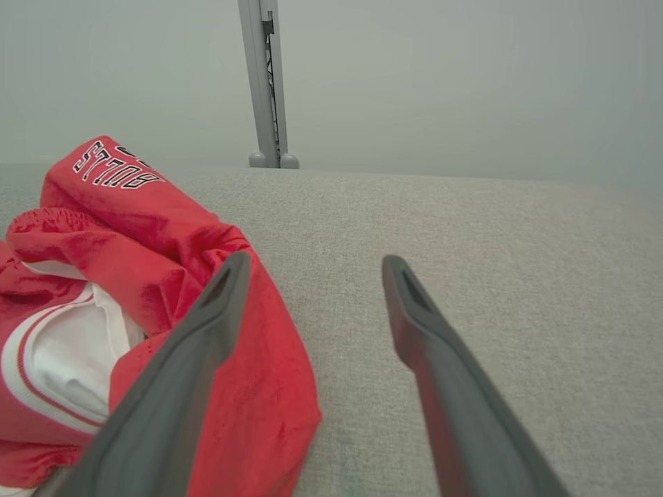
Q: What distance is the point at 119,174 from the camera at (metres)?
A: 0.189 metres
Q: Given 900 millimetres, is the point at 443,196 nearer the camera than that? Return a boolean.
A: true
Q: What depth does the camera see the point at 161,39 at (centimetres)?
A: 58.0 centimetres
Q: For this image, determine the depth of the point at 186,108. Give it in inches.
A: 26.0 inches
